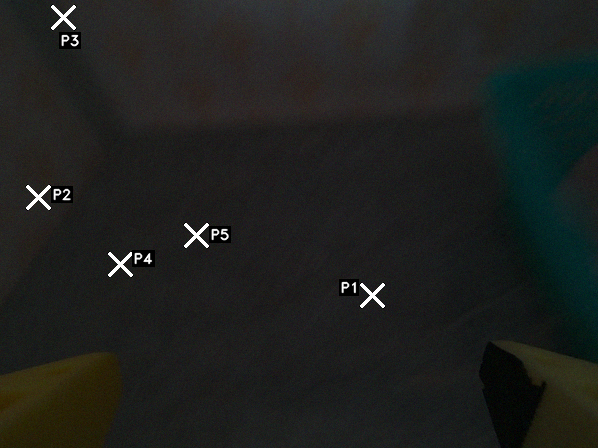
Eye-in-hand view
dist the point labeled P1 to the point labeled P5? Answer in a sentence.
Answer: As the crow flies, the point labeled P1 to the point labeled P5 is 179 mm.
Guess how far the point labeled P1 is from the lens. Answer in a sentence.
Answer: The distance from the camera to the point labeled P1 is 286 mm.
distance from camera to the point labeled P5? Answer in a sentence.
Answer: Measured from the camera, the point labeled P5 is 360 mm away.
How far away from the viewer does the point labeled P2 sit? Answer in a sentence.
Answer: The point labeled P2 appears at a camera distance of 419 mm.
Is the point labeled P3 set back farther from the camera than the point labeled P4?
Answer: yes
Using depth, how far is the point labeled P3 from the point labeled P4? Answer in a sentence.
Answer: Measured point to point, the point labeled P3 and the point labeled P4 are 309 mm apart.
